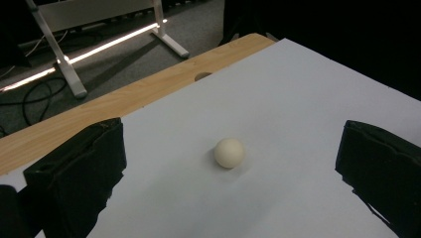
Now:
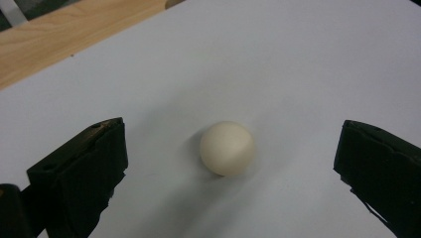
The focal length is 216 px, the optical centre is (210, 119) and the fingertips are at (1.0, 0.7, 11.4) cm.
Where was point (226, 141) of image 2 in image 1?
[227, 146]
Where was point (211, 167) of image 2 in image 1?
[220, 163]
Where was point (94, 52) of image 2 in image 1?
[155, 105]
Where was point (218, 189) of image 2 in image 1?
[224, 178]
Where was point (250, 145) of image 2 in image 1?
[241, 150]
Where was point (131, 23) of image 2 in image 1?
[174, 89]
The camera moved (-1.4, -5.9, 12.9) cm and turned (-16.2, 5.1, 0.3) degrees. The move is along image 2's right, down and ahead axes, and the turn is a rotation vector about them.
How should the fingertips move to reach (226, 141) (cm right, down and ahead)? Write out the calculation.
Match in image 1: (227, 146)
Lens distortion: small
Corrected for the turn = (227, 146) rotated by (16.2, -5.1, -0.3) degrees = (208, 84)
Parallax in y = 84 - 141 = -57 px
Pixels from centre = 84 - 119 = -35 px
Depth = (focal length * move down - pixels from centre * move ahead) / parallax = (216 * (-5.9) - (-35) * 12.9) / (-57) = (-1274.4 - (-451.5)) / (-57) = -822.9 / (-57) = 14.4 cm
Right of the camera = (x - centre x) * depth / focal length = (226 - 210) * 14.4 / 216 = 1.1 cm
Down from the camera = (y - centre y) * depth / focal length = (141 - 119) * 14.4 / 216 = 1.5 cm
Offset = (right, down, depth) - fingertips = (1.1, 1.5, 14.4) - (1.0, 0.7, 11.4) = (0.1, 0.8, 3.0) cm
If I closed now, would that point be between the fingertips? no
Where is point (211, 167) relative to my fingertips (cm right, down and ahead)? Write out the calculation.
Match in image 1: (220, 163)
Lens distortion: small
Corrected for the turn = (220, 163) rotated by (16.2, -5.1, -0.3) degrees = (201, 101)
Parallax in y = 101 - 167 = -66 px
Pixels from centre = 101 - 119 = -18 px
Depth = (focal length * move down - pixels from centre * move ahead) / parallax = (216 * (-5.9) - (-18) * 12.9) / (-66) = (-1274.4 - (-232.2)) / (-66) = -1042.2 / (-66) = 15.8 cm
Right of the camera = (x - centre x) * depth / focal length = (211 - 210) * 15.8 / 216 = 0.1 cm
Down from the camera = (y - centre y) * depth / focal length = (167 - 119) * 15.8 / 216 = 3.5 cm
Offset = (right, down, depth) - fingertips = (0.1, 3.5, 15.8) - (1.0, 0.7, 11.4) = (-0.9, 2.8, 4.4) cm
If I closed now, would that point be between the fingertips? no
